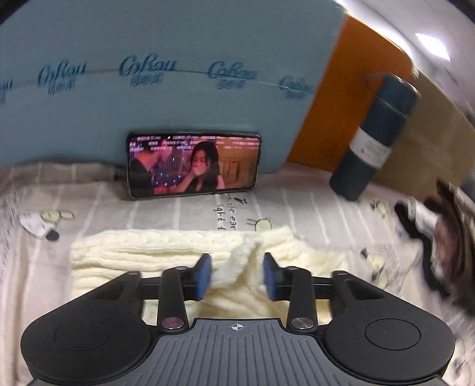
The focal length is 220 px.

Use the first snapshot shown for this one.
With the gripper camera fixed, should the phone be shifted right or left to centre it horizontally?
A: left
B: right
B
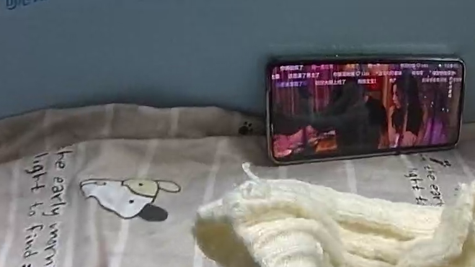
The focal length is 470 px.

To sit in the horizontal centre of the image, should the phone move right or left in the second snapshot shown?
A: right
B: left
B
